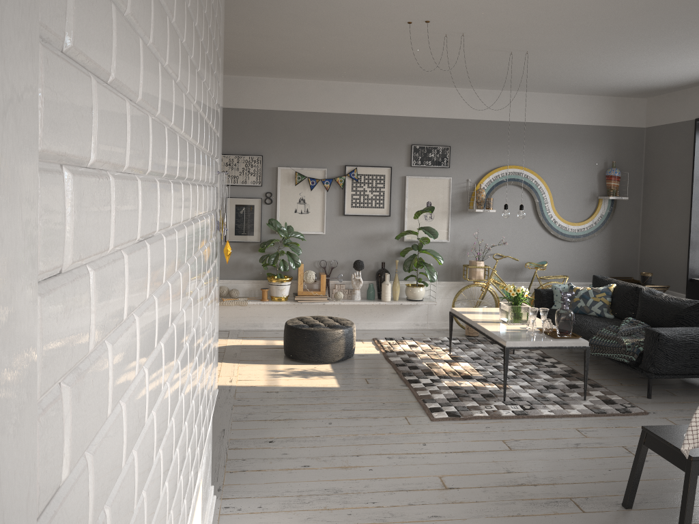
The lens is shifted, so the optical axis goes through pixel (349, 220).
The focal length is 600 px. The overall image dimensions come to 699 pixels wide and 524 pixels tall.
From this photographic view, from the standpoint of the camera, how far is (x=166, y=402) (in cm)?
140

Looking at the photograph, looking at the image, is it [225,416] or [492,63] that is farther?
[492,63]

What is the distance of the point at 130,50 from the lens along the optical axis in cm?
94

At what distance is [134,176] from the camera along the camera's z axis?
3.34 feet

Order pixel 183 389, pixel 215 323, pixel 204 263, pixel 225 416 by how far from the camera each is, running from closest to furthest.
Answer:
pixel 183 389 < pixel 204 263 < pixel 215 323 < pixel 225 416

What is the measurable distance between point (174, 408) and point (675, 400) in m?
4.85

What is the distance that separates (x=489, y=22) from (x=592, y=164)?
3.82m

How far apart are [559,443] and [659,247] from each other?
435 cm

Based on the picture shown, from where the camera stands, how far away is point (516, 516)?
3.14 m

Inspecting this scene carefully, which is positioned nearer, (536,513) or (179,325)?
(179,325)

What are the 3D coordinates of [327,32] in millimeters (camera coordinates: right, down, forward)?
(-185, -1575, 5050)

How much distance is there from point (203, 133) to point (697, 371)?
15.7ft

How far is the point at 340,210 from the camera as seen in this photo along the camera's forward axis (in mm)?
7318

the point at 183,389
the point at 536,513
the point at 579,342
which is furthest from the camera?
the point at 579,342

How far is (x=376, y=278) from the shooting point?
7292 mm

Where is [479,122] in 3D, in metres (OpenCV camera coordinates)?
(1.62, -1.22, 7.52)

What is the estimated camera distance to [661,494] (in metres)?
3.43

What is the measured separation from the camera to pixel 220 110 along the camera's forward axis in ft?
9.84

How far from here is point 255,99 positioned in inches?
280

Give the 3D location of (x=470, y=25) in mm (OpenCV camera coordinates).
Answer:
(949, -1529, 4728)

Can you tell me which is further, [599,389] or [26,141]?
[599,389]

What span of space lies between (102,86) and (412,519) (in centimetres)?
293

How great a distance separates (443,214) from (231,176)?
2.62 m
